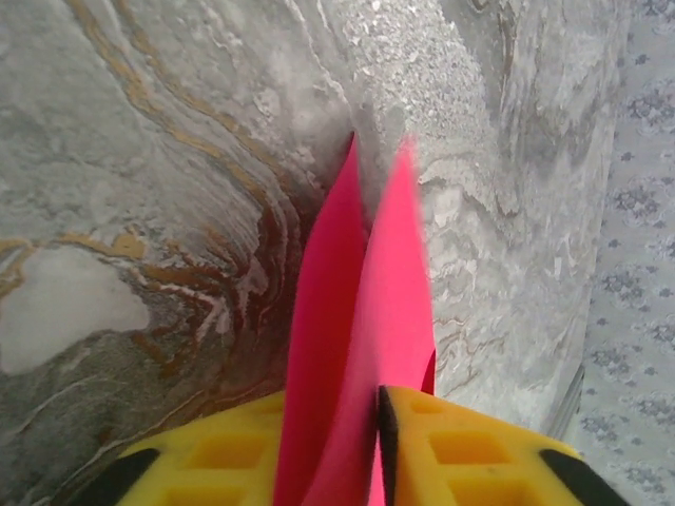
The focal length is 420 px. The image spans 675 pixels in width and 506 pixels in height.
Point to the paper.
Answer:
[364,306]

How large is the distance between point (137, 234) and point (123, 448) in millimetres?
39

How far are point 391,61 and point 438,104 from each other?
0.106 feet

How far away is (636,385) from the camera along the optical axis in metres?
0.57

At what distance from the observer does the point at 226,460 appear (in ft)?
0.22

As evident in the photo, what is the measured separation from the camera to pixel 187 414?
0.08 metres

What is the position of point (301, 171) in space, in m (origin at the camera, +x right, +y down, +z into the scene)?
(-0.010, -0.020, 0.099)

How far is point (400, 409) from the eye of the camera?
7.6 cm

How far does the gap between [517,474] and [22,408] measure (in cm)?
7.2

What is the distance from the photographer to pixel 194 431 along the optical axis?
0.07m

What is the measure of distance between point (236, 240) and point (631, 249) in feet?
2.00

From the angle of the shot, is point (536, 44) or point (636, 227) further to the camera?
point (636, 227)

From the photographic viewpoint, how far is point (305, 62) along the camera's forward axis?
0.09m

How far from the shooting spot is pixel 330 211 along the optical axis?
0.10m

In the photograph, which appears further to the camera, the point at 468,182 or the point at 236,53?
the point at 468,182

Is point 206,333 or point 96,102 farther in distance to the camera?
point 206,333

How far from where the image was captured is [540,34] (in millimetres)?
222

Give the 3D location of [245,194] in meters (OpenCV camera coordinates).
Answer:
(-0.021, -0.012, 0.087)
